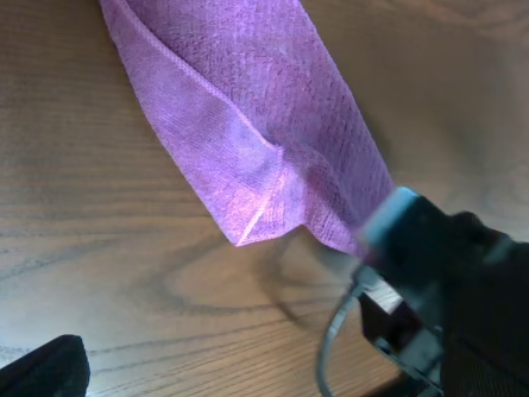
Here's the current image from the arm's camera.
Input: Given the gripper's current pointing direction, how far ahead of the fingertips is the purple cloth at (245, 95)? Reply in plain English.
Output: Projected onto the approach axis, the distance from the fingertips to the purple cloth at (245, 95) comes to 21.0 centimetres.
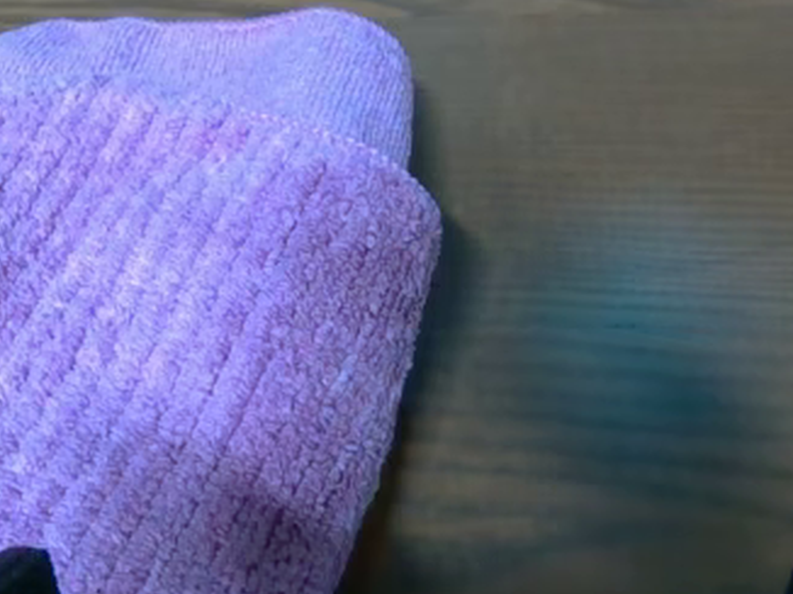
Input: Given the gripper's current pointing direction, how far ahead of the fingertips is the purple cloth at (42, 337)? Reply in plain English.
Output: Projected onto the approach axis, the distance from the fingertips to the purple cloth at (42, 337) comes to 7.1 centimetres.
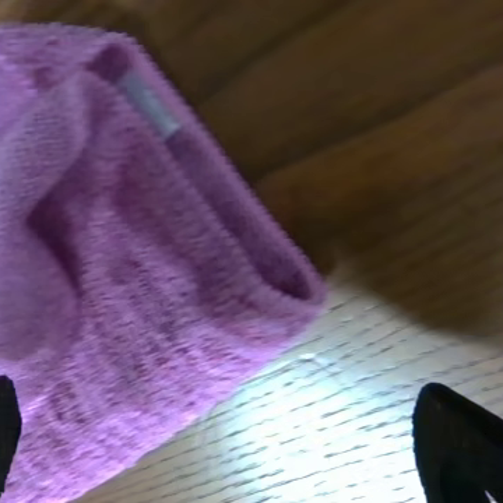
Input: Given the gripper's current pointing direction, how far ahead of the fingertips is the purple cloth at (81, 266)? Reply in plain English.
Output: Projected onto the approach axis, the distance from the fingertips to the purple cloth at (81, 266) comes to 3.9 centimetres.
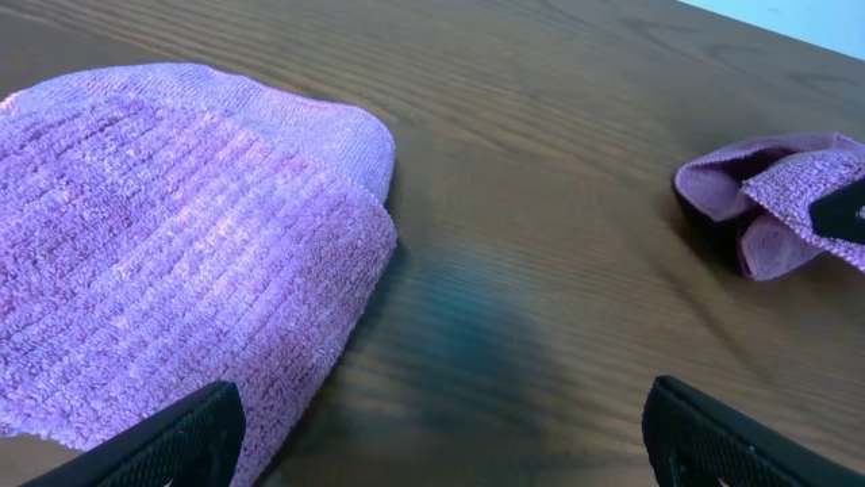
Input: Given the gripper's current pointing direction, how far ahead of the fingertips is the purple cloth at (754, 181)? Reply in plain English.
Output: Projected onto the approach axis, the distance from the fingertips to the purple cloth at (754, 181) comes to 13.3 centimetres.
